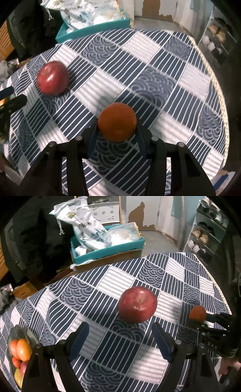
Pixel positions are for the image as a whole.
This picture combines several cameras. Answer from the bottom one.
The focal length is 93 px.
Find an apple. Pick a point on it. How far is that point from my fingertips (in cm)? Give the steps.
Where the fingertips would meet: pixel (119, 321), depth ≈ 13.1 cm
Apple: pixel (137, 304), depth ≈ 14.9 cm
Forward = object depth - fingertip depth = 14.9 - 13.1 = 1.8 cm
Right of the fingertips ≈ 2.9 cm
Down from the fingertips ≈ -2.4 cm
Distance = √(forward² + right² + down²) = √(1.8² + 2.9² + (-2.4)²) = 4.2 cm
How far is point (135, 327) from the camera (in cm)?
18.7
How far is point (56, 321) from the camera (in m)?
0.161
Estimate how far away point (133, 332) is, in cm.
18.2
